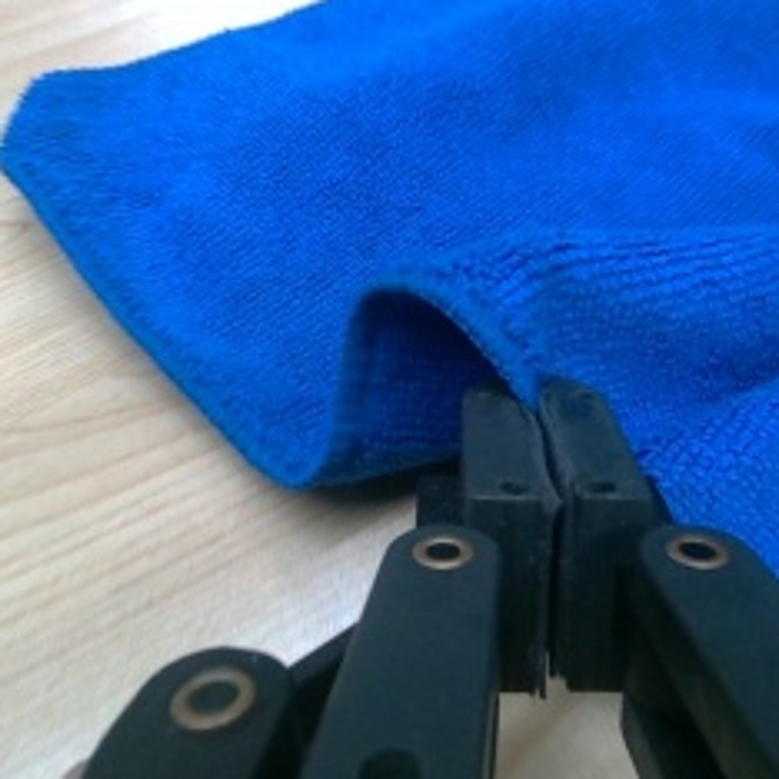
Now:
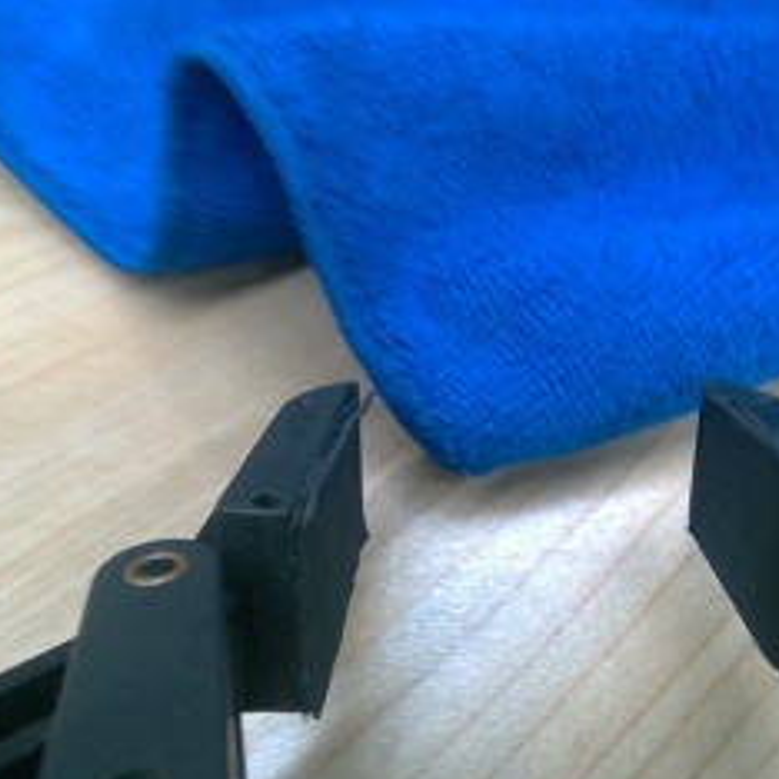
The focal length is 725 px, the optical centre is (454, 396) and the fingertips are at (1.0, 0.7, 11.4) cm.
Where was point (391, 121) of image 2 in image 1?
[575, 339]
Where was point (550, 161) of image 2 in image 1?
[706, 371]
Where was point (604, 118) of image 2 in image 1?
[767, 337]
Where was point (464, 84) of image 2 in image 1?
[655, 314]
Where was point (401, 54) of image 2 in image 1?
[603, 279]
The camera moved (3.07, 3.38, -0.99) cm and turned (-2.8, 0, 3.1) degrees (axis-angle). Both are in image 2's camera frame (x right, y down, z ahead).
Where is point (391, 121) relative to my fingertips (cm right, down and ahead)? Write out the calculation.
Match in image 1: (575, 339)
Lens distortion: small
Without the rotation = (575, 339) rotated by (2.8, 0, -3.1) degrees = (571, 297)
Parallax in x = 571 - 391 = 180 px
Pixels from centre = 571 - 454 = 117 px
Depth = (focal length * move right - pixels from centre * move ahead) / parallax = (725 * 3.07 - 117 * (-0.99)) / 180 = (2225.75 - (-115.83)) / 180 = 2341.58 / 180 = 13.0 cm
Right of the camera = (x - centre x) * depth / focal length = (391 - 454) * 13.0 / 725 = -1.1 cm
Down from the camera = (y - centre y) * depth / focal length = (121 - 396) * 13.0 / 725 = -4.9 cm
From the fingertips = (right, down, depth) - fingertips = (-1.1, -4.9, 13.0) - (1.0, 0.7, 11.4) = (-2.1, -5.6, 1.6) cm
Between the fingers? no
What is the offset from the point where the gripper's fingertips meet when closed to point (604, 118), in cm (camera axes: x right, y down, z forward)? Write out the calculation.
Match in image 1: (767, 337)
Lens distortion: small
Without the rotation = (767, 337) rotated by (2.8, 0, -3.1) degrees = (764, 284)
Parallax in y = 284 - 118 = 166 px
Pixels from centre = 284 - 396 = -112 px
Depth = (focal length * move down - pixels from centre * move ahead) / parallax = (725 * 3.38 - (-112) * (-0.99)) / 166 = (2450.5 - 110.88) / 166 = 2339.62 / 166 = 14.1 cm
Right of the camera = (x - centre x) * depth / focal length = (604 - 454) * 14.1 / 725 = 2.9 cm
Down from the camera = (y - centre y) * depth / focal length = (118 - 396) * 14.1 / 725 = -5.4 cm
From the fingertips = (right, down, depth) - fingertips = (2.9, -5.4, 14.1) - (1.0, 0.7, 11.4) = (1.9, -6.1, 2.7) cm
Between the fingers? no
